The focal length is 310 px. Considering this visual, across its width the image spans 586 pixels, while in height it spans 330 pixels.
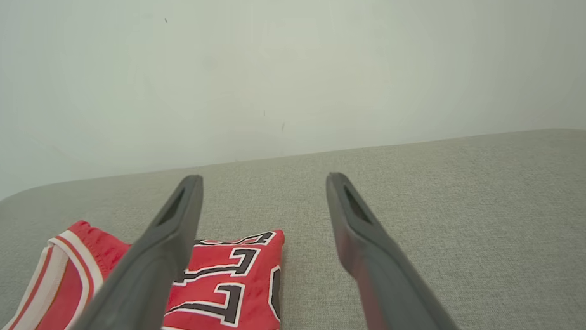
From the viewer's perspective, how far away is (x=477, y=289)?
0.220 m

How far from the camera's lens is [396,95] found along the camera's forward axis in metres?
0.587

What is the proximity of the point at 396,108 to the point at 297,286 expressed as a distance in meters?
0.448

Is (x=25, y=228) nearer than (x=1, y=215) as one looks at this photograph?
Yes

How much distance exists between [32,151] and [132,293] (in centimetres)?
93.2

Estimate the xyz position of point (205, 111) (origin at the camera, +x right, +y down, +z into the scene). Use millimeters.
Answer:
(-185, -114, 645)

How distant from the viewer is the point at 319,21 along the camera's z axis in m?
0.552

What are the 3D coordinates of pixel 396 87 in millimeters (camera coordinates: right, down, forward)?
(189, -143, 581)

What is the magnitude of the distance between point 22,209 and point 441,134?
29.66 inches

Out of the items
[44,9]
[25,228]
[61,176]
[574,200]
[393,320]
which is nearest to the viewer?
[393,320]

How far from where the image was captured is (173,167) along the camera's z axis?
708mm

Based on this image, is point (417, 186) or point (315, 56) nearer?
point (417, 186)

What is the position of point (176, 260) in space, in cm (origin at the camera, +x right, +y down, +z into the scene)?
(-3.2, 2.6, 8.3)

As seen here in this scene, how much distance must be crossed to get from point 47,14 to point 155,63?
0.250 meters

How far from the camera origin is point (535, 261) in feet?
0.766

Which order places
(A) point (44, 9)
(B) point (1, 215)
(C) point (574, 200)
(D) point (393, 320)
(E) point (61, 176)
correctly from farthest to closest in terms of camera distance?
(E) point (61, 176), (A) point (44, 9), (B) point (1, 215), (C) point (574, 200), (D) point (393, 320)

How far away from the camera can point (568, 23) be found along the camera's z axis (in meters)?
0.506

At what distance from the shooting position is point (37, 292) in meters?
0.237

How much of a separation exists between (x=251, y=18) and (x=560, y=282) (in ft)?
1.826

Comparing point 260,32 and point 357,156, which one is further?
point 260,32

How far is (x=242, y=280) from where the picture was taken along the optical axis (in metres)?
0.217

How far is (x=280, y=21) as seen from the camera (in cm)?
55.9

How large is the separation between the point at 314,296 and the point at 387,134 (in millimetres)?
450
